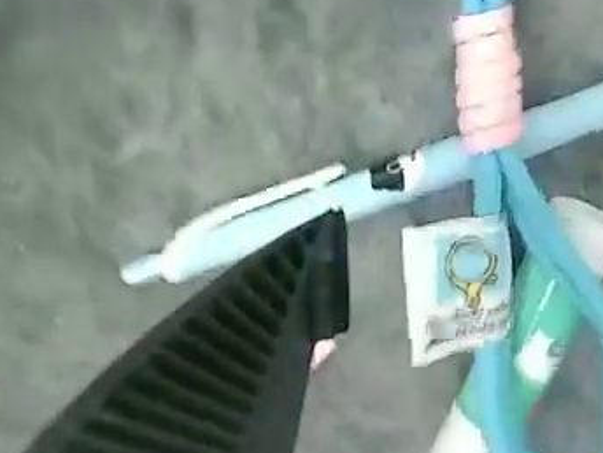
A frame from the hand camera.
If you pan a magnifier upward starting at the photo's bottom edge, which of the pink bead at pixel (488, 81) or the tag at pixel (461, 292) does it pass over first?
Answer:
The tag
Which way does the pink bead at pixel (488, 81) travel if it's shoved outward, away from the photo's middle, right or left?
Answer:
Right
